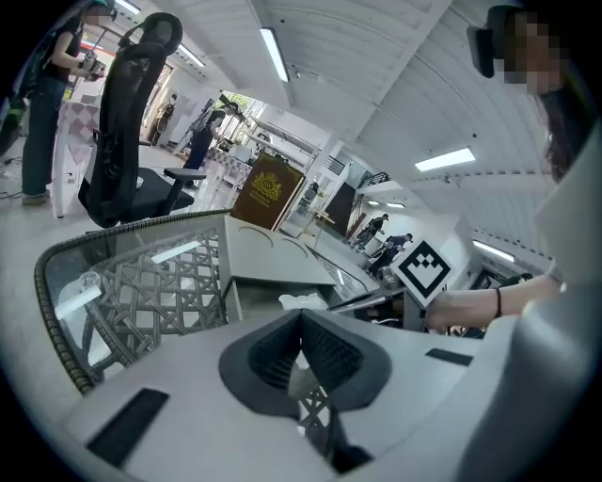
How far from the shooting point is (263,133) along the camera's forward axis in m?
2.992

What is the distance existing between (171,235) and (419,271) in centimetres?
39.1

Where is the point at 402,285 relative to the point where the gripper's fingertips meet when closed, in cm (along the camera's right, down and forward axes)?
(11.6, 0.1, 3.6)

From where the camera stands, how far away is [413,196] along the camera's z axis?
3362 mm

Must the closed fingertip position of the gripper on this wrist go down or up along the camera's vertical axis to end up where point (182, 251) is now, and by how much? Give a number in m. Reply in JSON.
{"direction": "up", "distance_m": 0.034}

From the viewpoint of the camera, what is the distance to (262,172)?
0.392m

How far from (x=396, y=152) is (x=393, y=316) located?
3.861 meters

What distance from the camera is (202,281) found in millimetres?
192

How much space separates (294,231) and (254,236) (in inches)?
121.78

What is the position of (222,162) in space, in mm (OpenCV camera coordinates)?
(-1174, -1194, 1843)

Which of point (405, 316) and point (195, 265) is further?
point (195, 265)

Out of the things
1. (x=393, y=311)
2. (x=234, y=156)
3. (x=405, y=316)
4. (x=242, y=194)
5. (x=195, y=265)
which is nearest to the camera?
(x=405, y=316)

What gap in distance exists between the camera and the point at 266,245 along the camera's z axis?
293 millimetres

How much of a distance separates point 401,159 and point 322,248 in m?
2.918

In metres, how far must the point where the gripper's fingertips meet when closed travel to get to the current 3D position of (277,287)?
0.159

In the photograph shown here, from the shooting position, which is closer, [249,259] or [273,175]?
[249,259]

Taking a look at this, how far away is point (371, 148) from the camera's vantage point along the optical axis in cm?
305.4

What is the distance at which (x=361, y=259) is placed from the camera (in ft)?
13.221

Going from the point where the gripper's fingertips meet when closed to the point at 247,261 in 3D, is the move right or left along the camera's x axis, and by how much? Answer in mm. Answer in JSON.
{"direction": "left", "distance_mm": 88}

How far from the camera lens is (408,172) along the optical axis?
2933 millimetres

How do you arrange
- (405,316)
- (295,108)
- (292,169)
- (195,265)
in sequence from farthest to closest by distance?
(295,108), (292,169), (195,265), (405,316)

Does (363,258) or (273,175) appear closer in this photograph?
(273,175)

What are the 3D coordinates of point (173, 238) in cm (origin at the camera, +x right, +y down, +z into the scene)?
(-23.6, -0.4, 21.4)

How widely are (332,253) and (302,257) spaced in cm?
333.1

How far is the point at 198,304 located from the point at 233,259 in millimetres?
81

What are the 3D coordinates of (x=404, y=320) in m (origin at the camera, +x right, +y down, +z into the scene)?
(0.112, 0.085, 0.120)

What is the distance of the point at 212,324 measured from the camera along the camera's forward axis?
0.495ft
